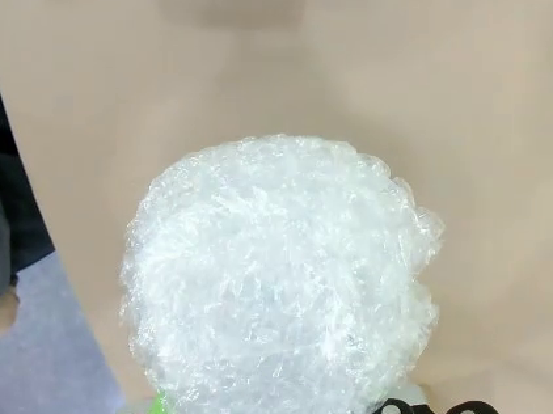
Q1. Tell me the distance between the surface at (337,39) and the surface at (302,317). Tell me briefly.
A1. approx 36.4 cm

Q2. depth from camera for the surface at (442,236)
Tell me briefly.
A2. 46.4 cm.

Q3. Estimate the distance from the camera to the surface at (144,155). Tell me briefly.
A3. Close to 46.2 cm.

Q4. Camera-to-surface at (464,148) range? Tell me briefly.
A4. The surface at (464,148) sits about 43.7 cm away.

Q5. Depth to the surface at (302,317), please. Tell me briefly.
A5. Roughly 10.4 cm.

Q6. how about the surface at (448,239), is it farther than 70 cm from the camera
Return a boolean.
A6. False

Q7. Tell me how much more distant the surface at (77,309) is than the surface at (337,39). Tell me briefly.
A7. The surface at (77,309) sits 118.9 cm further back.

